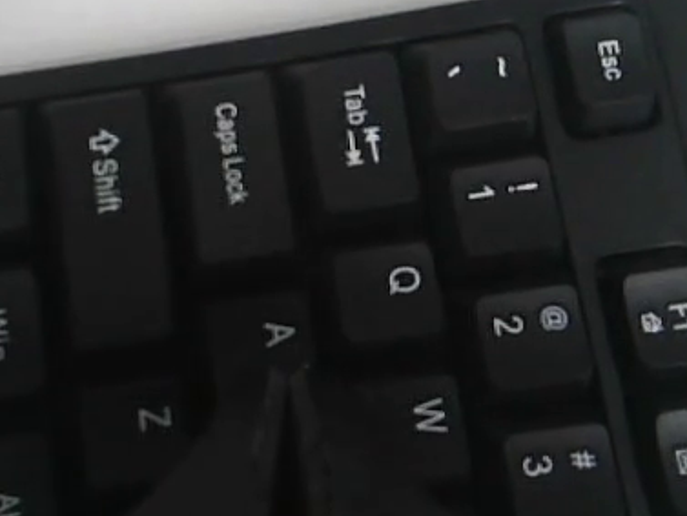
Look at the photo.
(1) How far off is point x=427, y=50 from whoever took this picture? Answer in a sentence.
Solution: Its depth is about 13.6 cm.
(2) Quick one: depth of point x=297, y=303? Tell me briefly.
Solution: Approximately 12.9 cm.
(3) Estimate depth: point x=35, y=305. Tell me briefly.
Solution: Somewhere near 12.7 cm.
